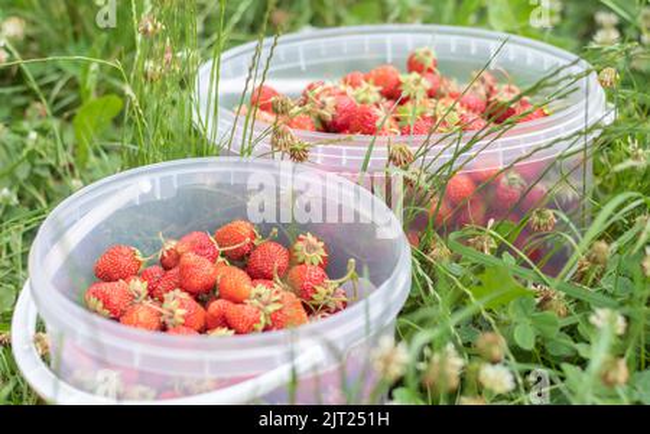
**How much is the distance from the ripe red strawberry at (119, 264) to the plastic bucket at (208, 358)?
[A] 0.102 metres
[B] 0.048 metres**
A

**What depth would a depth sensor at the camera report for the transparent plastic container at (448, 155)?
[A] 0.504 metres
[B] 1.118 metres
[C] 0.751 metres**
C

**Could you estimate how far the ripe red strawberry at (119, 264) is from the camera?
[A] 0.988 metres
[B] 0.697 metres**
B

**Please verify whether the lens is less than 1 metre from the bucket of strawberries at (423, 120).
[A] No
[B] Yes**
B

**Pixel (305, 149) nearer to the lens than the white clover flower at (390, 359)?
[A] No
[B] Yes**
A

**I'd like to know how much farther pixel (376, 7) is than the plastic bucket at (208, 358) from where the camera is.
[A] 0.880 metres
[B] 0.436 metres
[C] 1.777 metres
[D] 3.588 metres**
B

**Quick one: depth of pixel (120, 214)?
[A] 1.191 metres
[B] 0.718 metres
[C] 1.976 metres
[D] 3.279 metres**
B

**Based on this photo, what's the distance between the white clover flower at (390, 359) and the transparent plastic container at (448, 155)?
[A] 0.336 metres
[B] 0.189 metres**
B

